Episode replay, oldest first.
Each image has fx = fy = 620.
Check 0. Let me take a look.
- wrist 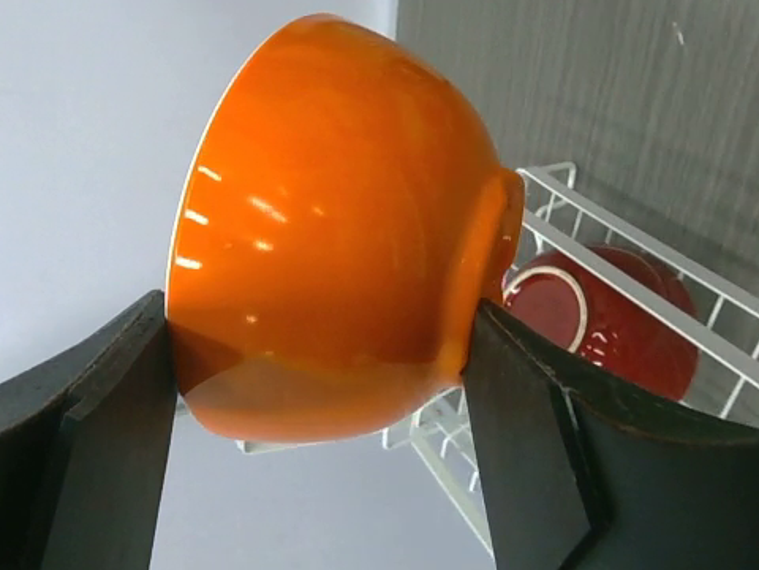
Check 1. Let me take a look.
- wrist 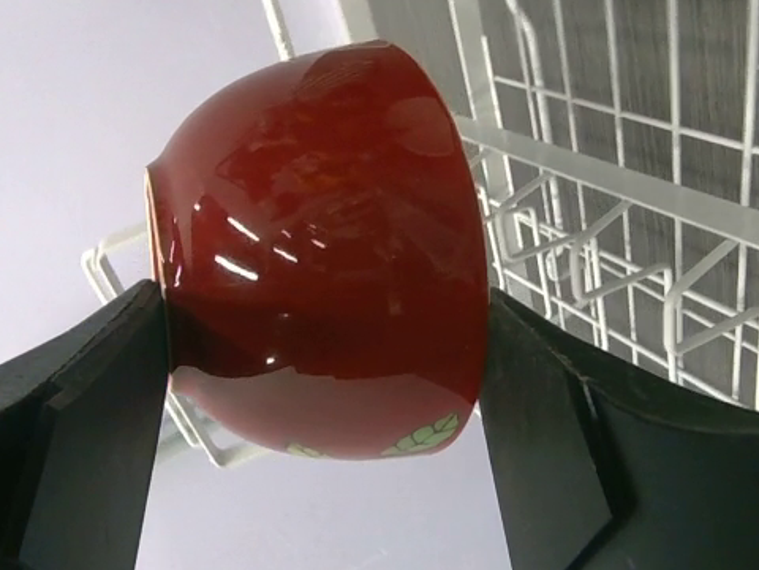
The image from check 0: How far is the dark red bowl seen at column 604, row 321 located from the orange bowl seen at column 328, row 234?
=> 9.5 inches or so.
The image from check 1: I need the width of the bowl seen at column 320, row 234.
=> It measures about 2.8 inches.
